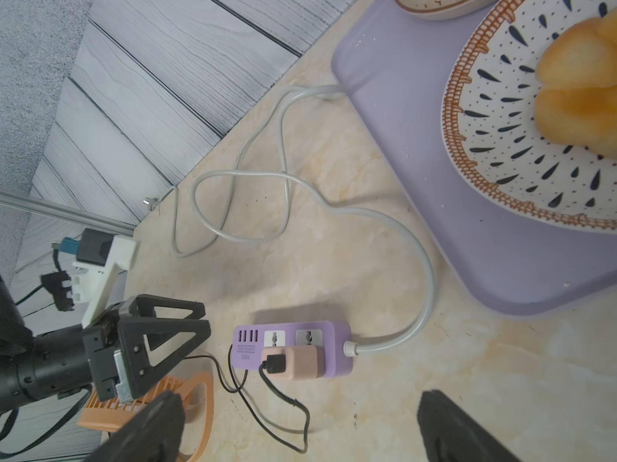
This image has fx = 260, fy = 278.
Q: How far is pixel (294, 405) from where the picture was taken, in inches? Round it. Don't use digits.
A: Eleven inches.
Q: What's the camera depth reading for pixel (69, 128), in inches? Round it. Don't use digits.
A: Twenty inches.
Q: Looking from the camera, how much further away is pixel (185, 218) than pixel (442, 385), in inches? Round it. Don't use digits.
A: Fourteen inches.
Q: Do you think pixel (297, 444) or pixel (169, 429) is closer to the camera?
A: Pixel (169, 429).
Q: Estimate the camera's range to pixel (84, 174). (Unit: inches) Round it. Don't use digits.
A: Twenty-four inches.
